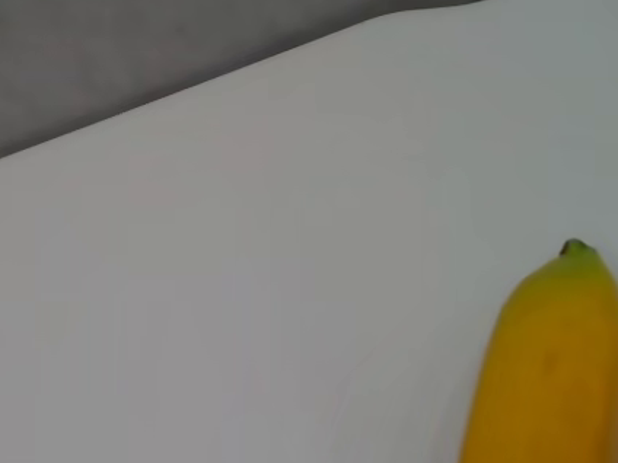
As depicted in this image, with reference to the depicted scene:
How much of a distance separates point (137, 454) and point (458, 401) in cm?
9.9

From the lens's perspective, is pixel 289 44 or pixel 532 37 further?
pixel 289 44

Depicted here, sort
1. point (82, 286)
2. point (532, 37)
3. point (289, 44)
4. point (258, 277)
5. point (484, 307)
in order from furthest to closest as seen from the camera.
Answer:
point (289, 44)
point (532, 37)
point (82, 286)
point (258, 277)
point (484, 307)

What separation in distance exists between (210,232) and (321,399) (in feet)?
0.332

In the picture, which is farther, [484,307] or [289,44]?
[289,44]

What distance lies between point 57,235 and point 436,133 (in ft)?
0.539

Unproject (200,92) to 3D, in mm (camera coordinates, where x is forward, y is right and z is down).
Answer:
(430, -53, -68)

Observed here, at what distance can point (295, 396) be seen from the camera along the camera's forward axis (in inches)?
10.78

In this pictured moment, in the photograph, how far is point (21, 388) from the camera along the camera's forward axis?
314 millimetres

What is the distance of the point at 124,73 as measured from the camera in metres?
0.432

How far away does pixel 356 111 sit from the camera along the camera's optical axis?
0.377m

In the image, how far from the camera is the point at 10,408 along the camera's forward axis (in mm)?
308

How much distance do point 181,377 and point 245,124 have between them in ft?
0.462

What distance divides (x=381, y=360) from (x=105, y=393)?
95 mm

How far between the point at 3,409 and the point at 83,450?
0.141 ft

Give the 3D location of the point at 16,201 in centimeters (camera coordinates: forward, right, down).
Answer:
(40.7, -13.4, -1.4)

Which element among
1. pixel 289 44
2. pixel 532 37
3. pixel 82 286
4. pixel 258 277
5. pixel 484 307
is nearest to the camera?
pixel 484 307

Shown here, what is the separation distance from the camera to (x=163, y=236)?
0.354 metres

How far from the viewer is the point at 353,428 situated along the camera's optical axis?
0.849 ft

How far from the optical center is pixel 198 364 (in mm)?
296

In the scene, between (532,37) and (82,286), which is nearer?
(82,286)

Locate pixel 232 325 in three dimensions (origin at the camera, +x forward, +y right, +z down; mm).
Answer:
(305, -26, 32)

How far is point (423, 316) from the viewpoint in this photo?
281 mm
